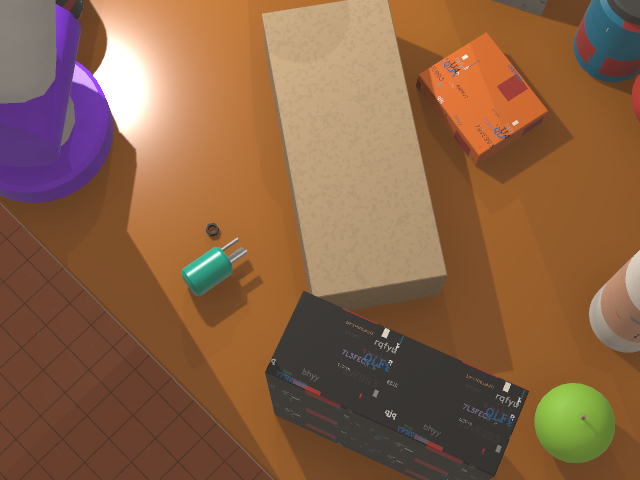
The depth gap between the box @ column 390, row 395 and the farther charger @ column 211, row 268 is 197 millimeters.
The depth gap between the surface at column 331, row 276 and the farther surface at column 126, row 428 is 713 millimeters.
The depth gap between the surface at column 463, row 369 and the farther surface at column 501, row 216 is 241 millimeters.
